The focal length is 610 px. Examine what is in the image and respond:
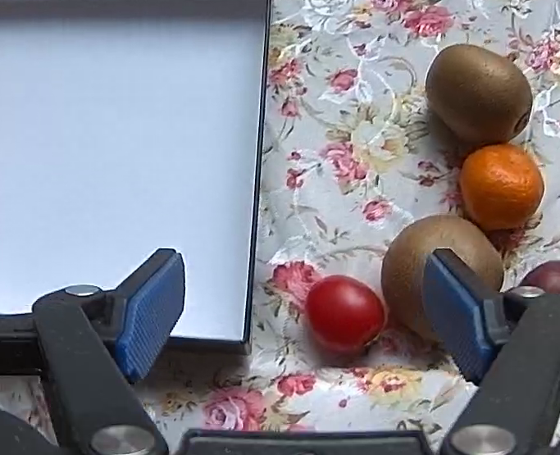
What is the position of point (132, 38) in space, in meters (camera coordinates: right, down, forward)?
(-0.090, -0.111, 0.350)

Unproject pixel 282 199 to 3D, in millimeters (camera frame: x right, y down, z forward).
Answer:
(1, -14, 316)

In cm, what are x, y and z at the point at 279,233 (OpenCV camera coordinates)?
(0.0, 0.3, 31.0)

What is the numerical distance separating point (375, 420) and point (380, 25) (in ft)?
0.741

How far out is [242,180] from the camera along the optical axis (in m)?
0.318

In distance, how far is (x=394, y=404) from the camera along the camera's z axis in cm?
26.3

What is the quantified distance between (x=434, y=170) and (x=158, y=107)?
156 millimetres

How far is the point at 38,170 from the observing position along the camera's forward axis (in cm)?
32.4

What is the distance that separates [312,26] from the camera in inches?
13.83

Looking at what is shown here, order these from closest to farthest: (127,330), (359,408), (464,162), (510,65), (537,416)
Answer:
1. (537,416)
2. (127,330)
3. (359,408)
4. (510,65)
5. (464,162)

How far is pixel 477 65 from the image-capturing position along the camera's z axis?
0.940ft

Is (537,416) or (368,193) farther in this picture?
(368,193)

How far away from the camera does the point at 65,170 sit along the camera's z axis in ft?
1.059

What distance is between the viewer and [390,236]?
30.7 centimetres

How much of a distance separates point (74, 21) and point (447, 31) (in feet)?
0.765

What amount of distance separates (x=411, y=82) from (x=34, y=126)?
22.0 cm

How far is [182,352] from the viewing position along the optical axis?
0.292 metres

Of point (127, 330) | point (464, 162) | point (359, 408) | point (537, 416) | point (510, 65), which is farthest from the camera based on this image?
point (464, 162)

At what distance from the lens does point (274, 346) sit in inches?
11.55

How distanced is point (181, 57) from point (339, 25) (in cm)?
9.7

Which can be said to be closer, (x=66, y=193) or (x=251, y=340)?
(x=251, y=340)

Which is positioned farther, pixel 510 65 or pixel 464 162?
pixel 464 162

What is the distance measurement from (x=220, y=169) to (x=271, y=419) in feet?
0.434
